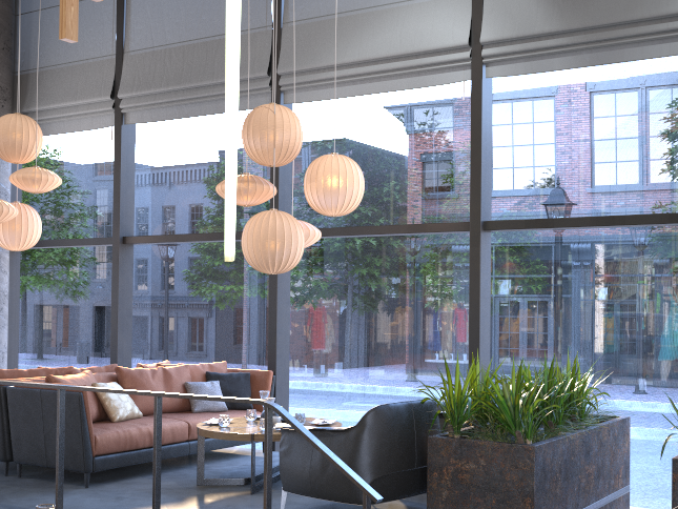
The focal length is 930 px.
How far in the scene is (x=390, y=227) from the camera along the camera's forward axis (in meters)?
8.03

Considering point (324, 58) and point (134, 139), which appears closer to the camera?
point (324, 58)

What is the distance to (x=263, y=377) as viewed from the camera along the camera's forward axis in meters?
8.52

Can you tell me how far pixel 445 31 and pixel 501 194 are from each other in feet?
4.70

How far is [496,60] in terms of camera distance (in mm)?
7492

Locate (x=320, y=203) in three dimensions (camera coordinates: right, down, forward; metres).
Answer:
(-0.14, -0.38, 7.05)

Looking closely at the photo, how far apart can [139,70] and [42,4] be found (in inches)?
71.5

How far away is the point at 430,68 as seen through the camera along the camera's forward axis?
783cm

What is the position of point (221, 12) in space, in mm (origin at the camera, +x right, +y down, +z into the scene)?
(-1128, -2339, 9219)

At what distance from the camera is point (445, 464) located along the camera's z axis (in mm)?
5518

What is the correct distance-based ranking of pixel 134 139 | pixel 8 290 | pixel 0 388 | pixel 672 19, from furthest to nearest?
pixel 8 290 → pixel 134 139 → pixel 0 388 → pixel 672 19

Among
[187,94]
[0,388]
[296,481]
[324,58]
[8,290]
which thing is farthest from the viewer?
[8,290]

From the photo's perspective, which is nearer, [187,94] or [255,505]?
[255,505]

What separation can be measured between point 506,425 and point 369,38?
408 cm

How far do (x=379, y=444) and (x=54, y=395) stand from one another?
2.68 m

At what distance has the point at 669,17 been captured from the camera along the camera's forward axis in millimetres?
6711

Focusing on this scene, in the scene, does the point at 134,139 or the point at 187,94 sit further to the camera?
the point at 134,139

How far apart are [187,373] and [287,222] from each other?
2.15 meters

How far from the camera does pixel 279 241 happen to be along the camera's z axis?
22.3 ft

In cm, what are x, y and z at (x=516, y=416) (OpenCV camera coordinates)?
(103, 95, 534)

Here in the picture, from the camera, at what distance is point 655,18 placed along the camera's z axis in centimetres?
674

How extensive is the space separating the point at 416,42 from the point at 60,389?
13.7 ft

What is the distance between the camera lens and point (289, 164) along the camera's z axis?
28.9 ft
